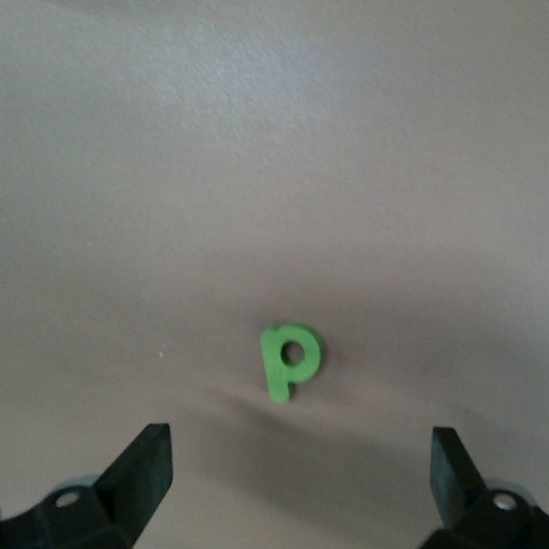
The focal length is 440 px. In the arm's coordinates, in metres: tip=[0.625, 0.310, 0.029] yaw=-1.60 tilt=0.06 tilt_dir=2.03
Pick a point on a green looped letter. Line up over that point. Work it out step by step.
Green looped letter: pixel (284, 372)
Going straight down, the gripper lands at: (313, 400)
Offset right in the image ~ -0.010 m
Offset up in the image ~ 0.016 m
Image right, in the arm's axes = (cos(yaw), sin(yaw)) = (cos(-1.60), sin(-1.60)) = (-0.029, -1.000)
Image up, in the arm's axes = (-sin(yaw), cos(yaw)) = (1.000, -0.029)
Move = offset right * image right + offset up * image up = -0.010 * (-0.029, -1.000) + 0.016 * (1.000, -0.029) = (0.016, 0.010) m
New position = tip + move = (0.625, 0.310) + (0.016, 0.010) = (0.641, 0.320) m
Distance to move = sqrt(0.016**2 + 0.010**2) = 0.019 m
Lined up to begin with (within 0.02 m)? 0.019 < 0.02, so yes
